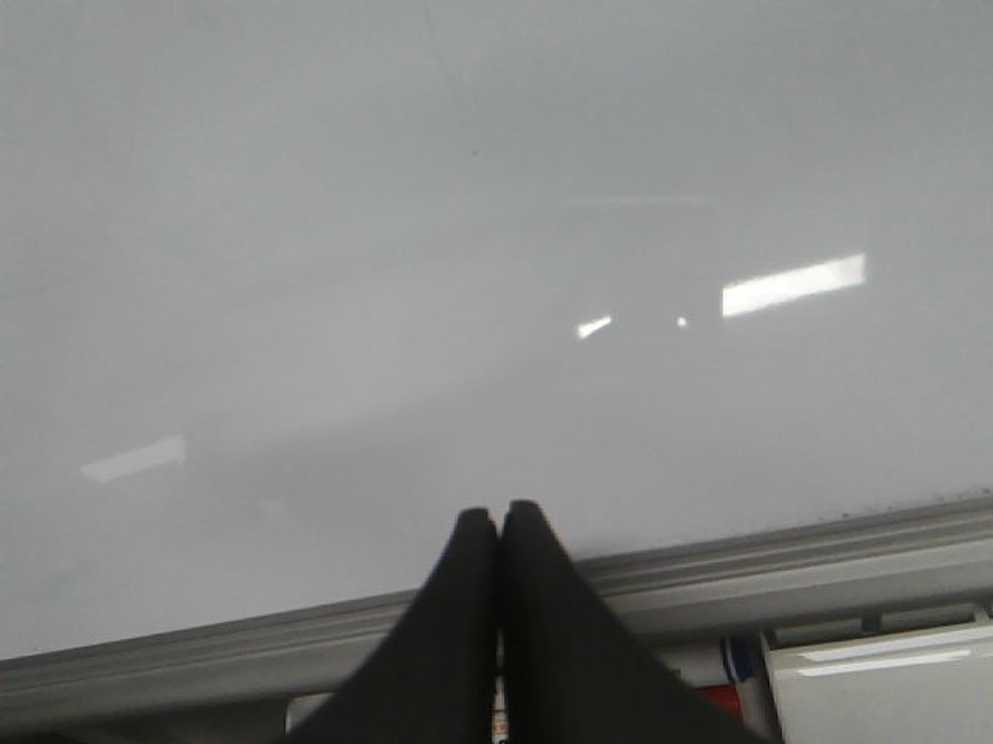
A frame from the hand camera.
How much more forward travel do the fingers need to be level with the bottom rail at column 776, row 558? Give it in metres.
0.035 m
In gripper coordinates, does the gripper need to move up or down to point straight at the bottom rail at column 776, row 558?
down
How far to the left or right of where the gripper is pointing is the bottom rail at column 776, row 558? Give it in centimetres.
right: 5.7 cm
